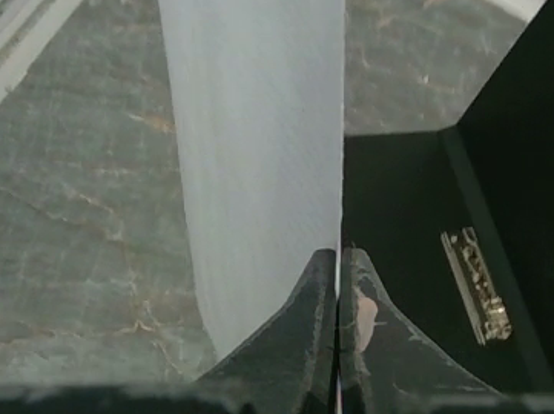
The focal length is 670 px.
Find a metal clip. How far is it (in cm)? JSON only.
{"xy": [484, 305], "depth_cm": 56.0}
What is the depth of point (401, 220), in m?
0.572
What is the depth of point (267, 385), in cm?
7.7
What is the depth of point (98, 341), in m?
0.446
